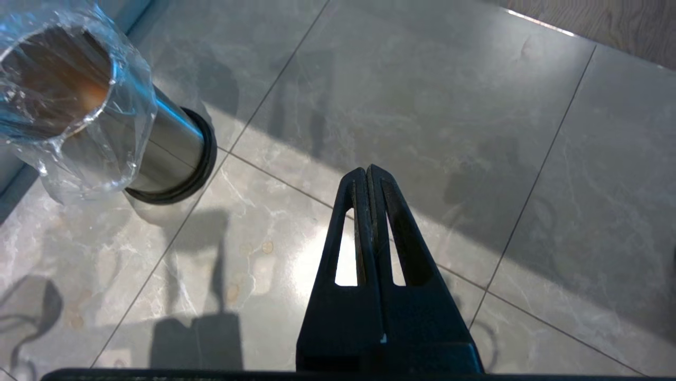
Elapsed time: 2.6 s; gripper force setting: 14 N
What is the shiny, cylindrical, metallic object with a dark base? A trash bin
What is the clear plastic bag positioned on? The clear plastic bag is fitted over the top of the metallic bin.
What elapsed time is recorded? The recorded elapsed time is 2.6 s.
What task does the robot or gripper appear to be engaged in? Possibly approaching or handling a waste bin
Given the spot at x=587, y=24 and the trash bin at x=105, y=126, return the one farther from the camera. The spot at x=587, y=24.
